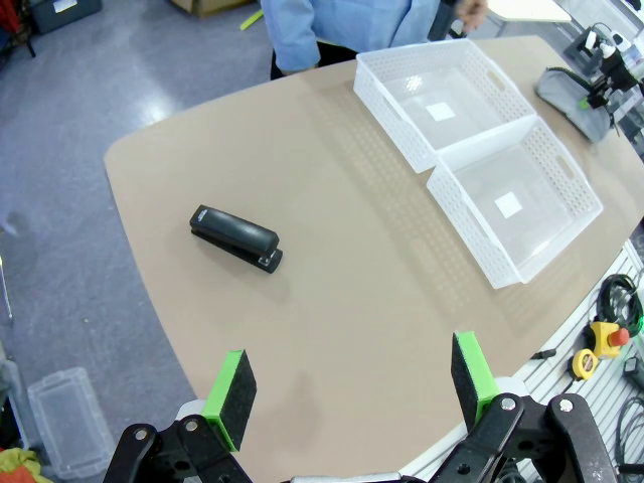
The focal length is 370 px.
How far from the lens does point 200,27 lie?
186.3cm

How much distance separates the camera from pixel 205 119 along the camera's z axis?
523 millimetres

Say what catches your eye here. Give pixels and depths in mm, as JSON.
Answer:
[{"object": "stapler", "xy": [236, 238], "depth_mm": 407}]

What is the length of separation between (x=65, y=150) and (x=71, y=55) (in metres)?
0.81

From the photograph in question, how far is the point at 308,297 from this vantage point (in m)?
0.45

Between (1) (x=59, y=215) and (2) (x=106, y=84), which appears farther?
(2) (x=106, y=84)

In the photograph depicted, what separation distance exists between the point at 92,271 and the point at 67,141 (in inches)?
29.12

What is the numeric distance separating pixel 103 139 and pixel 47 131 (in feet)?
1.29

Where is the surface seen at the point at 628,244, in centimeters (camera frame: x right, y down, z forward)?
(87.8, -1.0, 79.1)

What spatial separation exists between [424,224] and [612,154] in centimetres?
66.1

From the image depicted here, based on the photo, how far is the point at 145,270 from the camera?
1.403ft

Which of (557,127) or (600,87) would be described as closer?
(600,87)

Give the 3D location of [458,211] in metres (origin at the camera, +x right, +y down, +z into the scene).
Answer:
(0.192, -0.051, 0.497)

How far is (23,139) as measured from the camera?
142.7cm

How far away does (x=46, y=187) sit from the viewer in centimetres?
137.0

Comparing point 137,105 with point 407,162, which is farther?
point 137,105

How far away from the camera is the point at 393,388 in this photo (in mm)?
429

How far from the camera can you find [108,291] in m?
1.28
